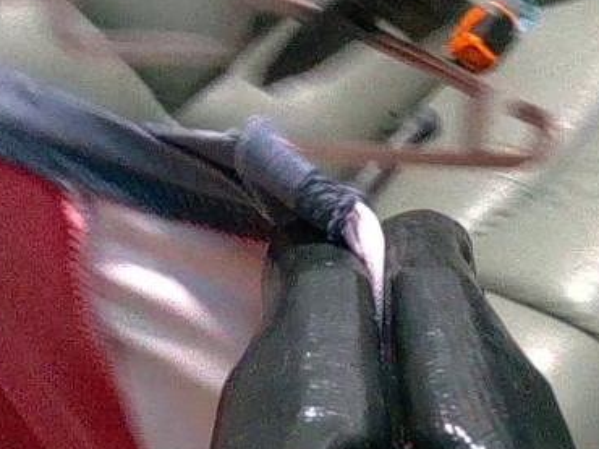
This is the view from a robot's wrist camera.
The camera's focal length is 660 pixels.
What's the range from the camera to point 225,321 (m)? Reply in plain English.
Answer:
That's 0.107 m.
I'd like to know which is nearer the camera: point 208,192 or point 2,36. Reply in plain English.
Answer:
Point 208,192 is the nearer one.
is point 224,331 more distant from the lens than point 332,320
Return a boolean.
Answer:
true
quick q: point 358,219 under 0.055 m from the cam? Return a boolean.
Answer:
false
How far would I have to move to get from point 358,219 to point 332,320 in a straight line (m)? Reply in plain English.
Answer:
I get 0.019 m.
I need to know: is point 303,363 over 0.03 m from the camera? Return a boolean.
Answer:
true
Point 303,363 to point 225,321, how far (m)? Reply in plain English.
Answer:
The distance is about 0.047 m.
